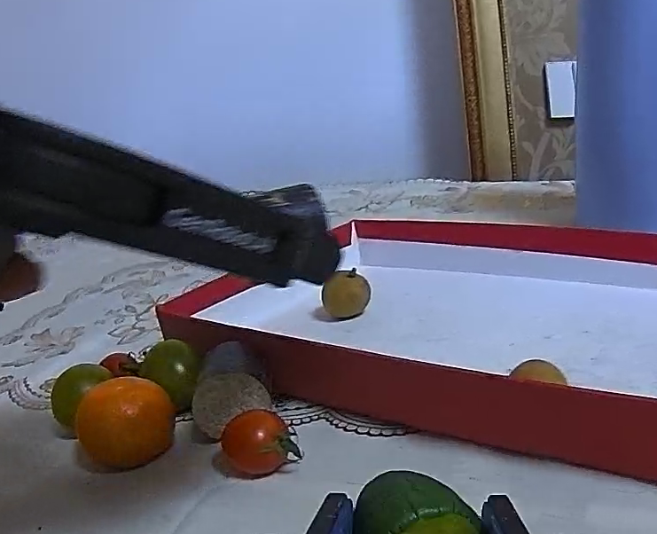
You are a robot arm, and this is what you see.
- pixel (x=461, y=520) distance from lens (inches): 4.8
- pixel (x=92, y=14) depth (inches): 46.3
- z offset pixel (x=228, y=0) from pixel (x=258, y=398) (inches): 33.5
